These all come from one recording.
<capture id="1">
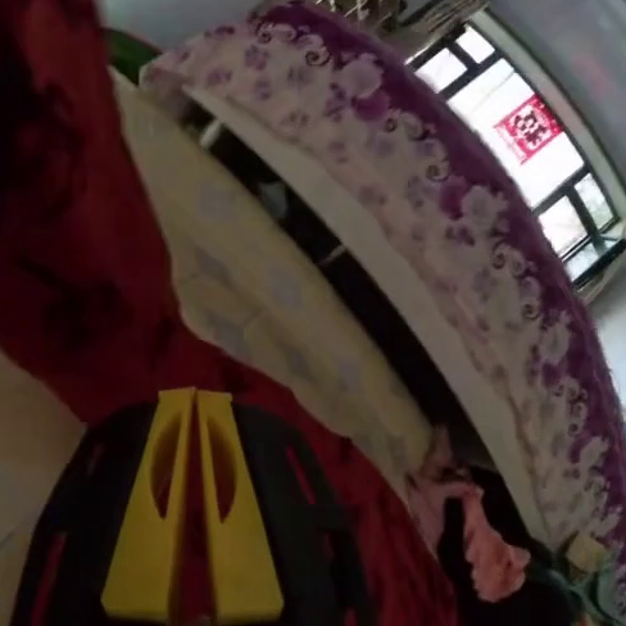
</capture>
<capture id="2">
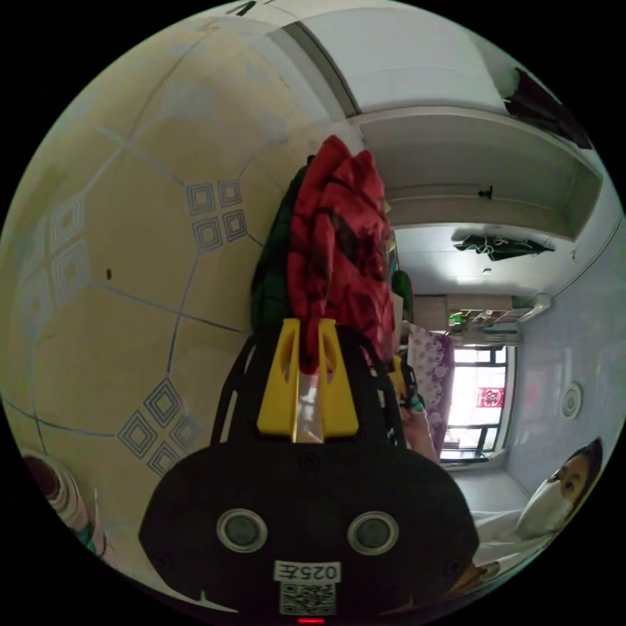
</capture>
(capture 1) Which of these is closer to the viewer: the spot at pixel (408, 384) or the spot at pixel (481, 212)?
the spot at pixel (481, 212)
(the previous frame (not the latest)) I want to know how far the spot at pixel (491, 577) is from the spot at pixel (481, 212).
77.0 centimeters
